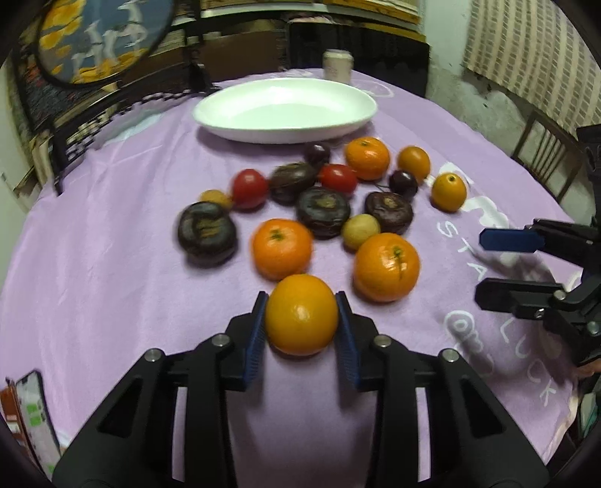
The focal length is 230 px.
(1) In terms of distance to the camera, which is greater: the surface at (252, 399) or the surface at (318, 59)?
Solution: The surface at (318, 59)
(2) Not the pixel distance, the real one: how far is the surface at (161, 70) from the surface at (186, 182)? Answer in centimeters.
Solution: 34.9 cm
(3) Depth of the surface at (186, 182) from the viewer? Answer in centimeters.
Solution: 20.7 cm
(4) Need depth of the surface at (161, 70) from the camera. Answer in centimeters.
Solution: 31.2 cm
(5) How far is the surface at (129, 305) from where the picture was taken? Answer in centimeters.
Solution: 12.5 cm
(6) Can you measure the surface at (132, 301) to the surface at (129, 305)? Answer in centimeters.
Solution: 0.3 cm
